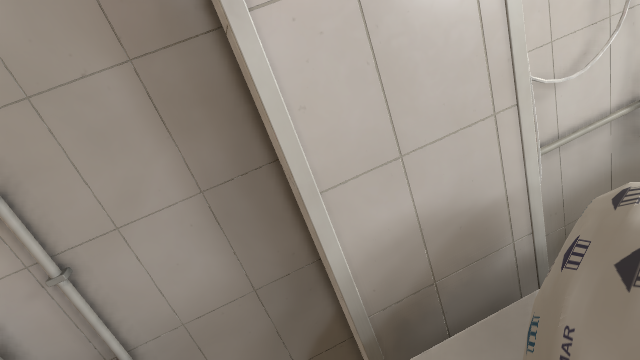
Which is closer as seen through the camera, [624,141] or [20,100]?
[20,100]

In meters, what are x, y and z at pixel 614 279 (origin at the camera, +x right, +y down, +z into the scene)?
(0.322, 0.109, 0.371)

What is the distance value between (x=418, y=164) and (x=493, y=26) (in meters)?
0.26

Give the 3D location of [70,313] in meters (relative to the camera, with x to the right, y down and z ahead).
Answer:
(-0.568, 0.304, 0.773)

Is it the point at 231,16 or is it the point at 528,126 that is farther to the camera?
the point at 528,126

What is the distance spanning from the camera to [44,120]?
0.65 meters

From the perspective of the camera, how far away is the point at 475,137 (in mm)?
637

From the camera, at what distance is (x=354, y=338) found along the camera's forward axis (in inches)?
40.38

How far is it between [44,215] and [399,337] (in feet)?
2.59

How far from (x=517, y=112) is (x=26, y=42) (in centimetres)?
90.9

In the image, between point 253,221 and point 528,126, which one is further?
point 253,221

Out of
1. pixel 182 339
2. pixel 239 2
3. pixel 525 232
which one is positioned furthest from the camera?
pixel 182 339

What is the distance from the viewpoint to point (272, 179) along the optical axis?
2.645 ft

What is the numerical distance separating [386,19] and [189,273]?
0.70 metres

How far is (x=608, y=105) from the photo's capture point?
3.345ft

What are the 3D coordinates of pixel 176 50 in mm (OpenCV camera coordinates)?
(-285, -257, 673)

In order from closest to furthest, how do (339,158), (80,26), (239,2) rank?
(239,2), (339,158), (80,26)

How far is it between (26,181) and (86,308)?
300mm

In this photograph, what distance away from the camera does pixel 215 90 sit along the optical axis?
714 mm

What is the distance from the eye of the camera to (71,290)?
0.73 metres

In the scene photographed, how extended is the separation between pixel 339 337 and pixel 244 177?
573mm

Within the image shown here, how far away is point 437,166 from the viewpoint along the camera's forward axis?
0.63 metres

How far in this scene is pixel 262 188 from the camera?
80.6 centimetres
